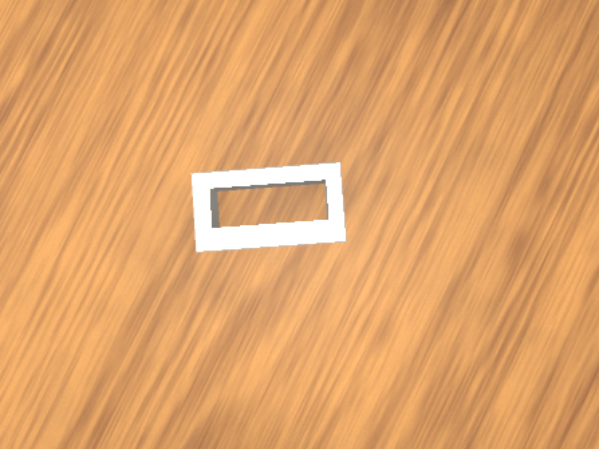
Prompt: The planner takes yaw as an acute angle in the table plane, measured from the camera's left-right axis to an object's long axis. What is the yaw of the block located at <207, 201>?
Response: 4°

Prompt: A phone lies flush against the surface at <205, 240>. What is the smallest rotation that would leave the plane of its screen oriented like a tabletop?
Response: 0°

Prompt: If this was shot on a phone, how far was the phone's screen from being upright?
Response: 89°

